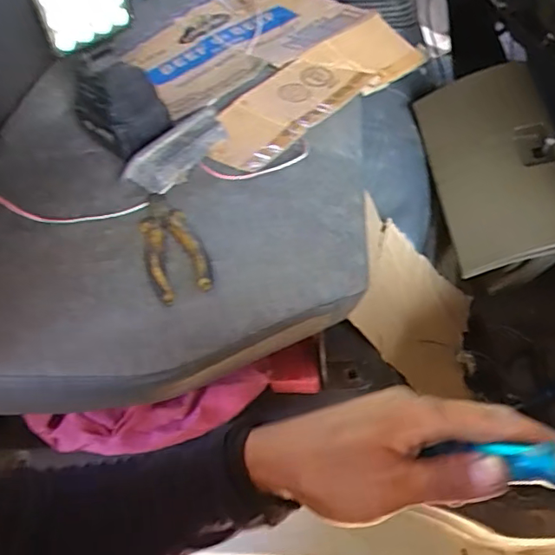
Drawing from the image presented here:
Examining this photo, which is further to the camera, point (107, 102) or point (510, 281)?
point (510, 281)

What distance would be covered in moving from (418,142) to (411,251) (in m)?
0.222

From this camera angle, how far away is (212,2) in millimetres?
904

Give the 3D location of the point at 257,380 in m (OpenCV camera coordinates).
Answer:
(-0.022, 0.110, 0.557)

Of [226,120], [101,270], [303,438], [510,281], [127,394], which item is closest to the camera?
[303,438]

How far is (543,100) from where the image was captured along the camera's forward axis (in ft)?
2.756

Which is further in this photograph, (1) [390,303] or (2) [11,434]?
(1) [390,303]

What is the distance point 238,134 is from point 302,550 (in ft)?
1.592

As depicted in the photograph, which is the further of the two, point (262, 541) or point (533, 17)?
point (533, 17)

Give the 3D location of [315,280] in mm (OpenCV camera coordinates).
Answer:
(36, 3, 495)

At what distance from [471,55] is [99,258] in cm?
148.1

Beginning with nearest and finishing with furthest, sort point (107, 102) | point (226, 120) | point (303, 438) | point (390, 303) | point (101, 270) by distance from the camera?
1. point (303, 438)
2. point (101, 270)
3. point (107, 102)
4. point (226, 120)
5. point (390, 303)

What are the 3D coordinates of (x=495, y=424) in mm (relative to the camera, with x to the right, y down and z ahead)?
(117, 79, 279)

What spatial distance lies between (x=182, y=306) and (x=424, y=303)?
19.40 inches

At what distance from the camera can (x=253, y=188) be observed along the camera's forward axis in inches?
23.10

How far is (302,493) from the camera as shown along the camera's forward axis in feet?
0.920

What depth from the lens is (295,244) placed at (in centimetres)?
52.3

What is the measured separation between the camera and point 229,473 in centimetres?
31.7

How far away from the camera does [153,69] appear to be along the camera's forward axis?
821 millimetres

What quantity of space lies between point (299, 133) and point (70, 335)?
0.369m

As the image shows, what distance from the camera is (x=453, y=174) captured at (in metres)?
0.889

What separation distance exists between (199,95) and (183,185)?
8.62 inches

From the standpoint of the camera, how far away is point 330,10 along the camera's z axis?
2.859 feet
